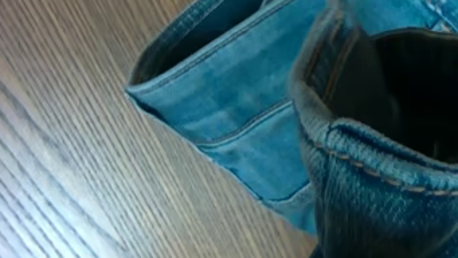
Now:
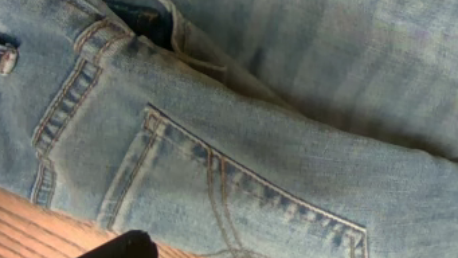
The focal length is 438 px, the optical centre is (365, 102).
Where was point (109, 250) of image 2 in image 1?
on the gripper
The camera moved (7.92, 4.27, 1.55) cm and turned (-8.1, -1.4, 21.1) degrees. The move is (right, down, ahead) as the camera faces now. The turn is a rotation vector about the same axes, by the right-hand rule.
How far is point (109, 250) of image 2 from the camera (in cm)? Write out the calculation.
Match in image 1: it moves with the camera, so can't triangulate
Depth ≈ 7.9 cm
